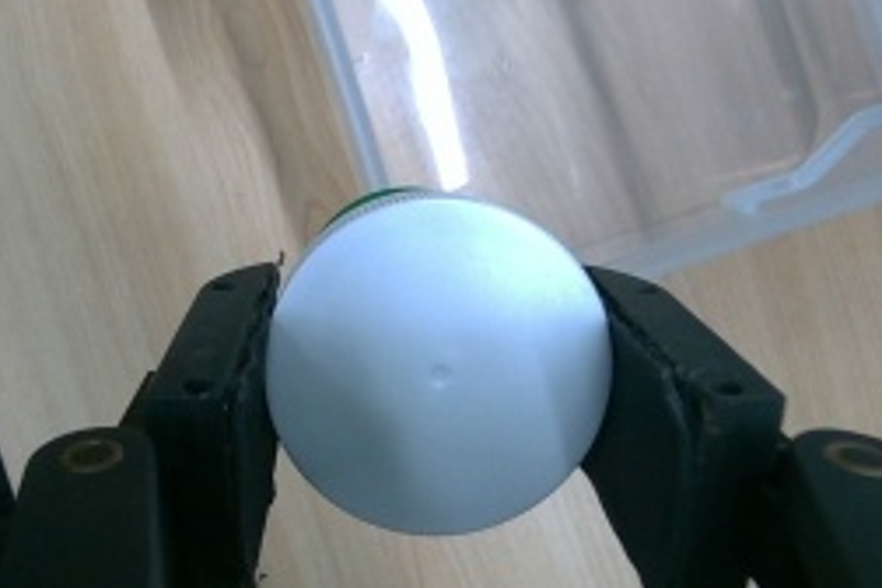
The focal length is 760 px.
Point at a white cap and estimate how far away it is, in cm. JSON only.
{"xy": [439, 351], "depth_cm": 8.5}
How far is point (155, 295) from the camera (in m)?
0.27
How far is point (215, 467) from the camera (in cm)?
7.3
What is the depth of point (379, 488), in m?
0.09
